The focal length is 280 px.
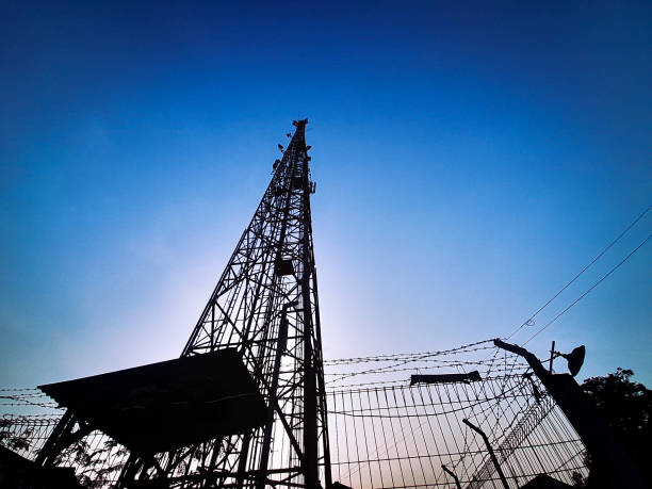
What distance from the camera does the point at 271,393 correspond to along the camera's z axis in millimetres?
4789

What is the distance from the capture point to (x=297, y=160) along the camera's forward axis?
17047 mm

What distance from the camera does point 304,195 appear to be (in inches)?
563

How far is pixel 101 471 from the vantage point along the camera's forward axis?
8.58 m

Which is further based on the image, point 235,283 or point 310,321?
point 235,283

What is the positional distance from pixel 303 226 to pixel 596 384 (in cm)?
3859

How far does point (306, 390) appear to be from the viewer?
21.5 feet

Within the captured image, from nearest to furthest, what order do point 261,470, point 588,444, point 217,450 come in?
point 261,470
point 588,444
point 217,450

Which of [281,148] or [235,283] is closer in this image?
[235,283]

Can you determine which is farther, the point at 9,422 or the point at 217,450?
the point at 9,422

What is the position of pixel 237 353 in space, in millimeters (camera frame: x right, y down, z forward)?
(-1885, 2302, 5848)

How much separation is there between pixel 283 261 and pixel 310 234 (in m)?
2.00

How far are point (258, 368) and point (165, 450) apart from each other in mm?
3788

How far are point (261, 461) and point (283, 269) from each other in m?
8.02

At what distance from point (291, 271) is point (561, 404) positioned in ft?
30.0

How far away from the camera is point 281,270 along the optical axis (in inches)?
463

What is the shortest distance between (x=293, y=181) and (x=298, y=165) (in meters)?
2.14

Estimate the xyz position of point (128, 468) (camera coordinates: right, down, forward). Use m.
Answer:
(-4.79, 5.42, 6.69)

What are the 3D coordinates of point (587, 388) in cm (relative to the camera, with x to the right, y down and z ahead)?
(2842, 1563, 2998)

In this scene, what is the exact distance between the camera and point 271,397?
4820mm

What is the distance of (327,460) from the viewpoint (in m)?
6.19

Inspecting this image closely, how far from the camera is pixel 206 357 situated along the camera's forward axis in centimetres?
589

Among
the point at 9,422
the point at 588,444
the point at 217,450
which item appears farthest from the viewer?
the point at 9,422
